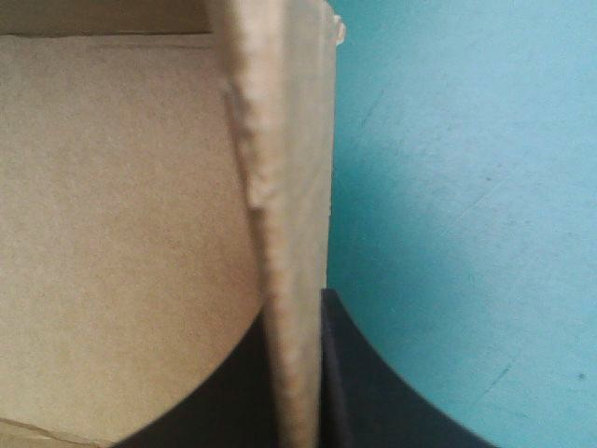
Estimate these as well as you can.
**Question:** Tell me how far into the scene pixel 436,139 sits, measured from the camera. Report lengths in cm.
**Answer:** 25.3cm

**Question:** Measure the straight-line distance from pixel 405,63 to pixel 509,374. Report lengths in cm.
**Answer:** 17.9cm

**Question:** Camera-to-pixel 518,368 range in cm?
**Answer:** 25.0cm

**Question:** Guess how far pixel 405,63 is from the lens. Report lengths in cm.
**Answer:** 25.5cm

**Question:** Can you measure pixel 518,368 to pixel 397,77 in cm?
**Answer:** 17.1cm

